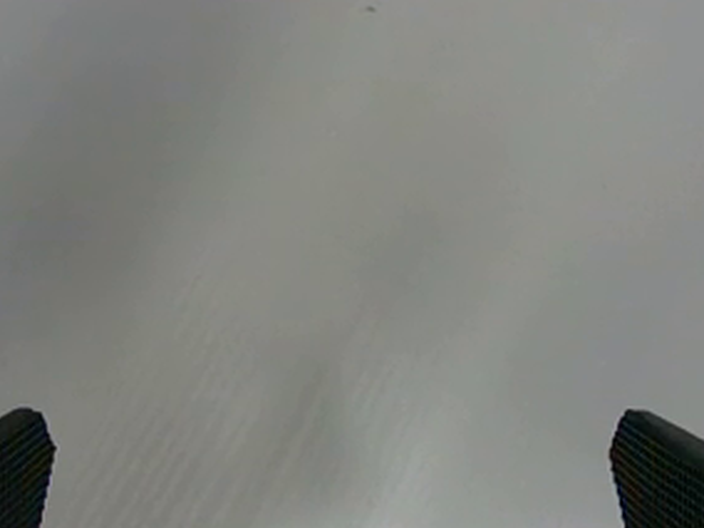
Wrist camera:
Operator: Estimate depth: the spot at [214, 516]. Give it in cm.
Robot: 31.5 cm
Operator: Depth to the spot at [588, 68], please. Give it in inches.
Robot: 13.8 in
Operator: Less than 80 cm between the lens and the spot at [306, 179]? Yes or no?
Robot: Yes
